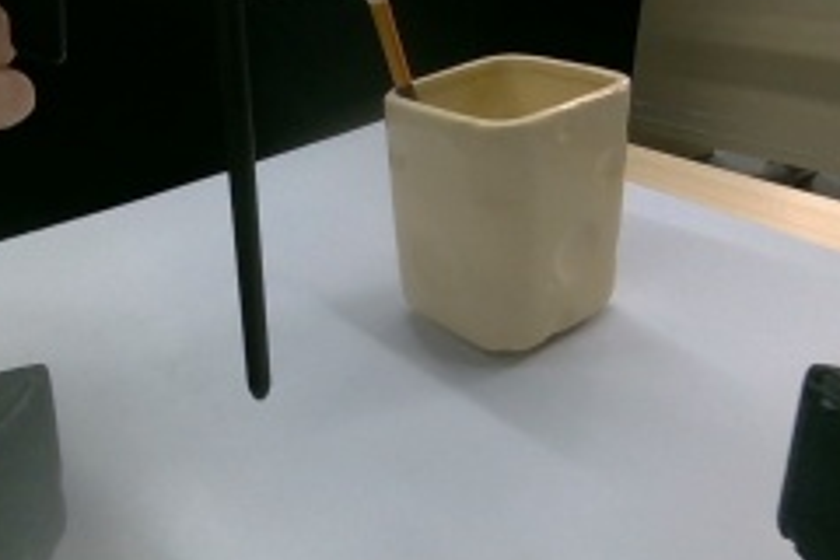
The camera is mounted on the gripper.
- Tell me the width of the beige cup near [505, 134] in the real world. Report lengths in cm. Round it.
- About 10 centimetres across.
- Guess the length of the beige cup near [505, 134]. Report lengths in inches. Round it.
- I make the beige cup near [505, 134] about 5 inches.
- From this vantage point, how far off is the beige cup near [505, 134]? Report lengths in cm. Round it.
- 28 centimetres from the camera.
